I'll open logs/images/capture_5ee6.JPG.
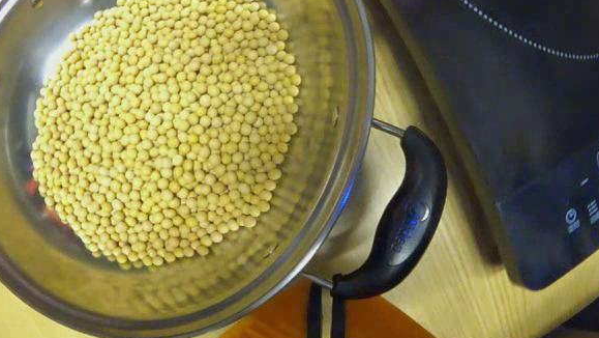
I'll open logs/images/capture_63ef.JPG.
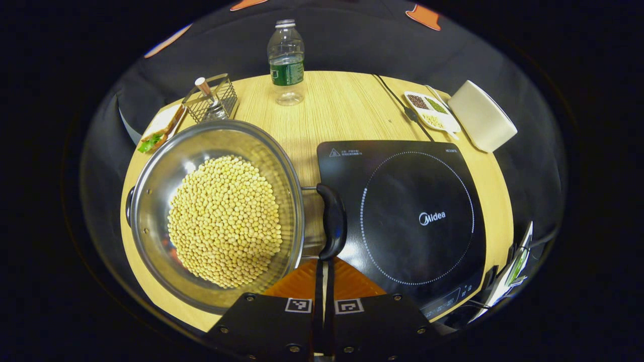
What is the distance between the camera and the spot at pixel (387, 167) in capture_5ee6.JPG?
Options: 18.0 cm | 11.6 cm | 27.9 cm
18.0 cm
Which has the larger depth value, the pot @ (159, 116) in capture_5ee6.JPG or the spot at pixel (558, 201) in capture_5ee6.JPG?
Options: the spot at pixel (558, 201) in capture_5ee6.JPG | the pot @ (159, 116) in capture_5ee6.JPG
the pot @ (159, 116) in capture_5ee6.JPG
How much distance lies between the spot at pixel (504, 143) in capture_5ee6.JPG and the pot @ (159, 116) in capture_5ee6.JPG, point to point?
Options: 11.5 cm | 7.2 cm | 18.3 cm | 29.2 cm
18.3 cm
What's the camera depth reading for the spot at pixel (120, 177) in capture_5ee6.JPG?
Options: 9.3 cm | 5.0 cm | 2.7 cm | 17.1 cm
17.1 cm
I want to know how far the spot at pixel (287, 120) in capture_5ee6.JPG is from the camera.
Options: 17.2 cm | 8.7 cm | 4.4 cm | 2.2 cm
17.2 cm
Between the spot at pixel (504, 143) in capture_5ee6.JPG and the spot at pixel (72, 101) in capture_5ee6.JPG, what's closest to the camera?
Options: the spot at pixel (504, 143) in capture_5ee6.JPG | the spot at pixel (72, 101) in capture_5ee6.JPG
the spot at pixel (504, 143) in capture_5ee6.JPG
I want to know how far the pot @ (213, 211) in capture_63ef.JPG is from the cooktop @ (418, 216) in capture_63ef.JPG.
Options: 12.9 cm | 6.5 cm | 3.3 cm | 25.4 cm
25.4 cm
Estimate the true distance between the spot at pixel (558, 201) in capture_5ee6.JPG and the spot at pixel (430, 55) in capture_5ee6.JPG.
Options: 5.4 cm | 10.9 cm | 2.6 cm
10.9 cm
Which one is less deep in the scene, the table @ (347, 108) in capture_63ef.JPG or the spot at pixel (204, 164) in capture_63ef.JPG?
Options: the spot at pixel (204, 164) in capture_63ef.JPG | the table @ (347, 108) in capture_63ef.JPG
the spot at pixel (204, 164) in capture_63ef.JPG
